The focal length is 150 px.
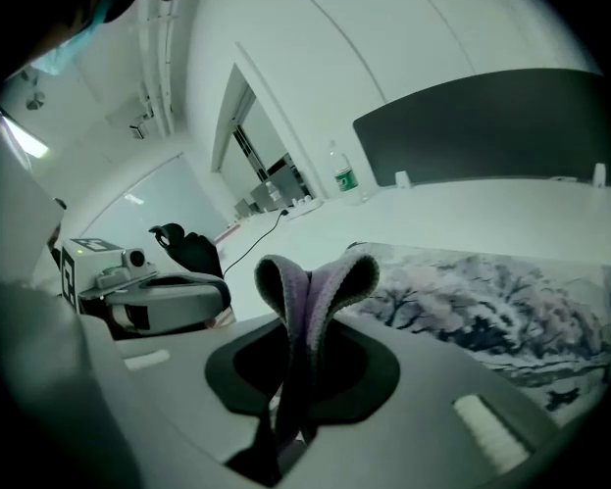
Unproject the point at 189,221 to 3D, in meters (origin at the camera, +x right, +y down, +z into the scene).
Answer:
(-1.994, -0.373, 2.164)

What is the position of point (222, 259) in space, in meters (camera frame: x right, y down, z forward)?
(-0.508, 0.092, 0.836)

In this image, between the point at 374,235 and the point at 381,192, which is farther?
the point at 381,192

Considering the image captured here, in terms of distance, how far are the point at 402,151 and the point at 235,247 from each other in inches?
37.09

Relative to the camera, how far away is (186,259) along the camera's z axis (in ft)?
2.318

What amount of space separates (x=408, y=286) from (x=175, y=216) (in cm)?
301.3

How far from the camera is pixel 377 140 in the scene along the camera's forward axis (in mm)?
358

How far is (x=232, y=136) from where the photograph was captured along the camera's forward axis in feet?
4.293

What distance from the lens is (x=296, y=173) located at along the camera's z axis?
0.781 meters

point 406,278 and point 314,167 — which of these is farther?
point 314,167

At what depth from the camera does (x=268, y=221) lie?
0.990m

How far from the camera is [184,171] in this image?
1.955m

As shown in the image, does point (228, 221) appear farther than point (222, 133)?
Yes

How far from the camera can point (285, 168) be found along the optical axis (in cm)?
74.2

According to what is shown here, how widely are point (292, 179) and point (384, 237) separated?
64.4cm

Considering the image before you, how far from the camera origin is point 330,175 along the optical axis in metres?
0.715

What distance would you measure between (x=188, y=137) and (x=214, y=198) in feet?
4.013
